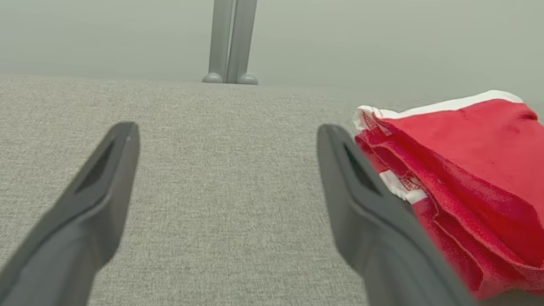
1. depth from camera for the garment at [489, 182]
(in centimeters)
~25.8 cm.
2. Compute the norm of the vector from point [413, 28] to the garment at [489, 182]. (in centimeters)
~65.6 cm.
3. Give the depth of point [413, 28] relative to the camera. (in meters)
~0.844 m.
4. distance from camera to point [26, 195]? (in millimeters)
~277 mm.
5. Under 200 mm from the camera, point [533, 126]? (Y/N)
N.
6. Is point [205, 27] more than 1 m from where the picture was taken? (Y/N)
N.
